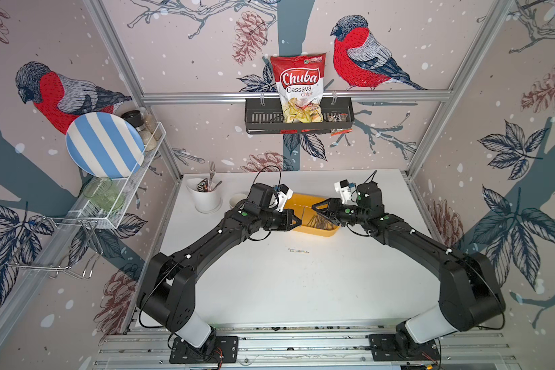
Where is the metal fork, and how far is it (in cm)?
(211, 165), 107.3 cm
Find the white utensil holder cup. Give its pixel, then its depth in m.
(205, 201), 1.021 m
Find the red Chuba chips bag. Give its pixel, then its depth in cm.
(302, 102), 86.9 cm
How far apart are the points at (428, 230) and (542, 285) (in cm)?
40.5
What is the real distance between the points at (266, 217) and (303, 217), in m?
0.18
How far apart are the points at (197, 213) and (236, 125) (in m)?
0.43
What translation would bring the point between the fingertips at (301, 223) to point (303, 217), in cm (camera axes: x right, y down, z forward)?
1.0, -1.9, 1.9
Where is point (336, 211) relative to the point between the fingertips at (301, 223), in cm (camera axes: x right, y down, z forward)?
10.2, -4.6, -7.5
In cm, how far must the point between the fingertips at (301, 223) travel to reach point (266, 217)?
16.1
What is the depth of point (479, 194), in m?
0.84
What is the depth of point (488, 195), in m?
0.81
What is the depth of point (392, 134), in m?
1.15
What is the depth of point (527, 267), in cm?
68.7
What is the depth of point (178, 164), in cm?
123.7
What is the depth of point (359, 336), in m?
0.78
